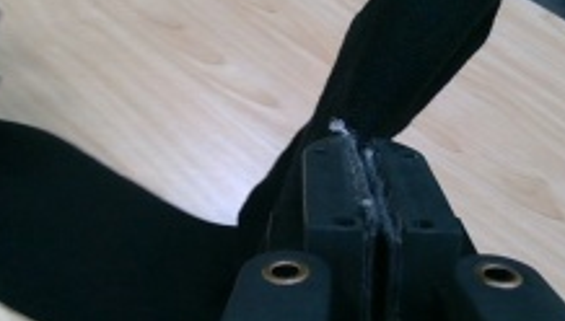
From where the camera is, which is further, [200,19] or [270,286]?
[200,19]

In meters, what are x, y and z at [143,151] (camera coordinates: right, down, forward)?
(-0.075, -0.005, 0.310)

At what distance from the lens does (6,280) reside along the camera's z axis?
0.256m

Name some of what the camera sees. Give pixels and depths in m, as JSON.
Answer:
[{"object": "sock", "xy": [426, 11], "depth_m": 0.128}]

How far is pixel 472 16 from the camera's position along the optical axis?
0.128m

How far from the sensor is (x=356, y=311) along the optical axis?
80 millimetres

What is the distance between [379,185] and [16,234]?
8.89 inches

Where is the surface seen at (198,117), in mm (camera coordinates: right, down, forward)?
(-48, -25, 329)

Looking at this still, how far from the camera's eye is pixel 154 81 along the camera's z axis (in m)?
0.344

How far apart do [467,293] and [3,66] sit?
339 millimetres

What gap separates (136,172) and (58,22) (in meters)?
0.136

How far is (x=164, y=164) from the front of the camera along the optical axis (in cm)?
30.6

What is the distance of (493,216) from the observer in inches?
11.88

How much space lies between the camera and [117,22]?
1.231 ft

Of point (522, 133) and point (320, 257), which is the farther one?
point (522, 133)

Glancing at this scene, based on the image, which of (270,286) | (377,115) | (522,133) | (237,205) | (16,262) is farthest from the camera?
(522,133)

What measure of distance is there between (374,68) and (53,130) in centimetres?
23.6

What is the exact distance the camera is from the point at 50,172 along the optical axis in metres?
0.288
